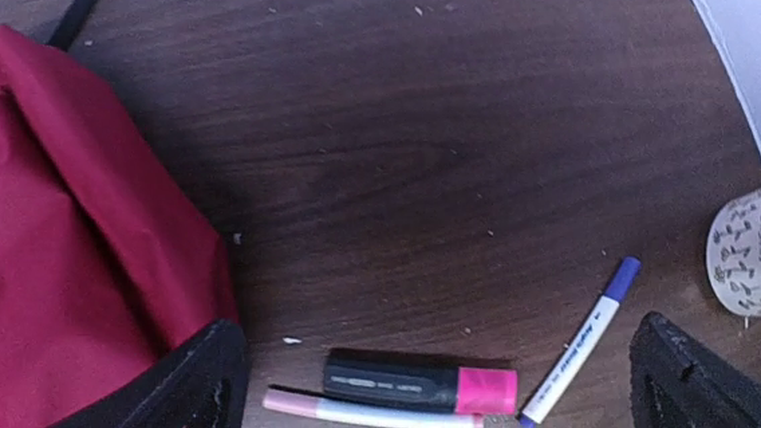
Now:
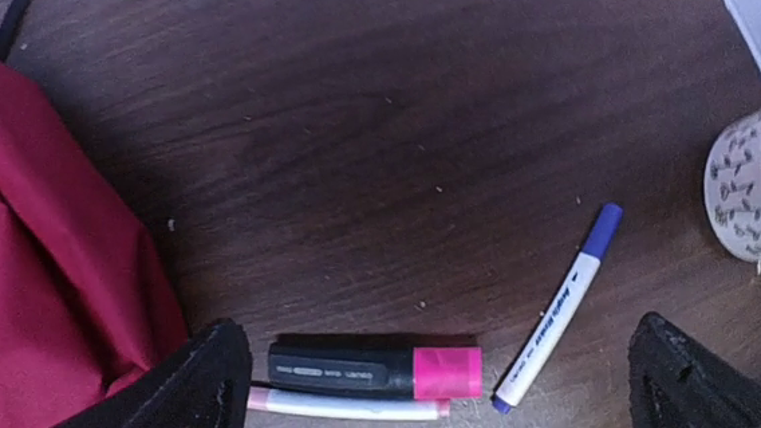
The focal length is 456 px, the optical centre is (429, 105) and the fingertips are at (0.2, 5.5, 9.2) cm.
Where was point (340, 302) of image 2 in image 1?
[395, 323]
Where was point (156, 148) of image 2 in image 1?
[229, 165]
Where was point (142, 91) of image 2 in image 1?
[218, 110]
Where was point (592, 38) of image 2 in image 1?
[625, 116]
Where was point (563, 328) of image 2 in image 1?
[585, 358]
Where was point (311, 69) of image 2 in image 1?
[385, 114]
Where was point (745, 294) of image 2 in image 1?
[734, 343]
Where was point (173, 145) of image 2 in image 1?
[247, 165]
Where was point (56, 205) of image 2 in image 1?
[140, 207]
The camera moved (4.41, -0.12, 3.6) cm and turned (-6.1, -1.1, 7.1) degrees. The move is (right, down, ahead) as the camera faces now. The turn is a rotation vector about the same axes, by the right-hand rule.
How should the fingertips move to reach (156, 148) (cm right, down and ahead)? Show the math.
In image 1: (229, 165)
Lens distortion: too large to triangulate
Depth ≈ 23.4 cm
Right of the camera ≈ -16.1 cm
Down from the camera ≈ 2.5 cm
Offset = (right, down, depth) - fingertips = (-16.1, 2.5, 23.4) - (0.2, 5.5, 9.2) = (-16.3, -3.0, 14.2) cm
Between the fingers? no
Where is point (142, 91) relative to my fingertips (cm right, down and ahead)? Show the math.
In image 1: (218, 110)
Lens distortion: too large to triangulate
Depth ≈ 24.5 cm
Right of the camera ≈ -17.9 cm
Down from the camera ≈ -0.9 cm
Offset = (right, down, depth) - fingertips = (-17.9, -0.9, 24.5) - (0.2, 5.5, 9.2) = (-18.1, -6.4, 15.3) cm
Between the fingers? no
